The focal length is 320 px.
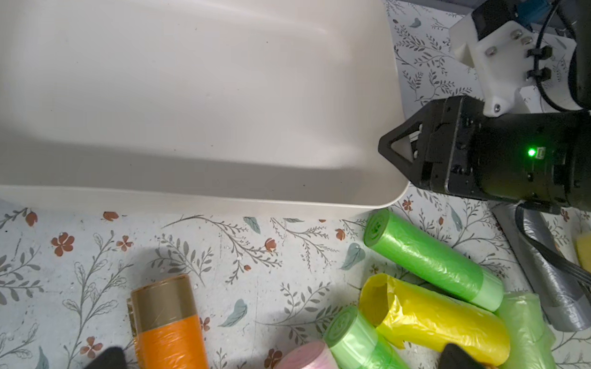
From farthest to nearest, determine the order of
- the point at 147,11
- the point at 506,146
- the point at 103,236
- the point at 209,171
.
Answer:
the point at 147,11 → the point at 209,171 → the point at 103,236 → the point at 506,146

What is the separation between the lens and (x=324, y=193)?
33.4cm

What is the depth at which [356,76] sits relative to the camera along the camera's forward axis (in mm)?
382

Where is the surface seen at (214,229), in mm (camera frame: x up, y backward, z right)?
(-39, -288, -75)

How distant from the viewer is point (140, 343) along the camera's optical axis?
21.8 cm

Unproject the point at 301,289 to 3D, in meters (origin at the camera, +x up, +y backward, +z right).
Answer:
(-0.093, -0.301, 0.005)

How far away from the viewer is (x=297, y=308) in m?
0.294

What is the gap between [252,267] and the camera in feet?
0.956

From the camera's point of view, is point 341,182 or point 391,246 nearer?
point 391,246

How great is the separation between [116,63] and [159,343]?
0.244 metres

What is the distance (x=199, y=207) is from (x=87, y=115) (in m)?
0.136

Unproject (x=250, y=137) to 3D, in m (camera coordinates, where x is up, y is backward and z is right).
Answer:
(0.046, -0.325, -0.047)

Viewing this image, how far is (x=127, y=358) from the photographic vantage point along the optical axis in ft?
0.778

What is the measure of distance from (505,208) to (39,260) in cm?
47.2

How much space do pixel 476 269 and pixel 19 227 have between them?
41.5 centimetres

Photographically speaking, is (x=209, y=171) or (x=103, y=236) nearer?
(x=103, y=236)

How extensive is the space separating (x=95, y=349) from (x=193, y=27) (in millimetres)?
300

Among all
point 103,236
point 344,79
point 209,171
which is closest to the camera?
point 103,236

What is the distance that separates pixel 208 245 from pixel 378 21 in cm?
28.4

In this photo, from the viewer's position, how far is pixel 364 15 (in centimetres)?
36.2

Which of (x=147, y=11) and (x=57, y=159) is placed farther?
(x=147, y=11)

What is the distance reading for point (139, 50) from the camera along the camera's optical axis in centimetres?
31.0

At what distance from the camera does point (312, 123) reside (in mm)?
356
